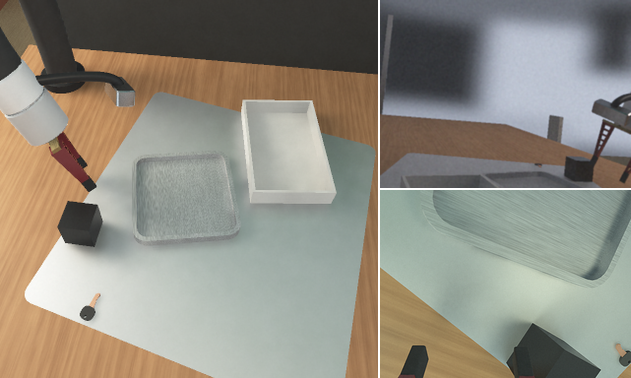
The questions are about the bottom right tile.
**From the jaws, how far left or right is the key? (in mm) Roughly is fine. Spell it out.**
Right: one hundred seventy-seven millimetres.

